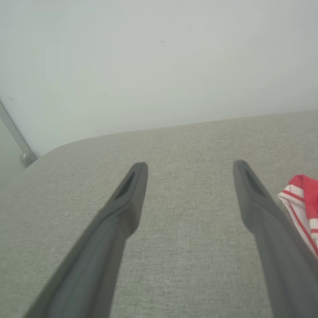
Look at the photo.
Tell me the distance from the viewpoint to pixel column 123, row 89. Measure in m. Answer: 0.663
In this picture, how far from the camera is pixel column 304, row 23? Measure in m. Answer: 0.459
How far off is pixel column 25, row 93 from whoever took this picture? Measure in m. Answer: 0.744
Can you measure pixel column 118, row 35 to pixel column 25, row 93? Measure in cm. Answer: 36.4
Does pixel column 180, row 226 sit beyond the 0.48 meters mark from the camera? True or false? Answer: false
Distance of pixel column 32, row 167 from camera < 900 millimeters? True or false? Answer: true
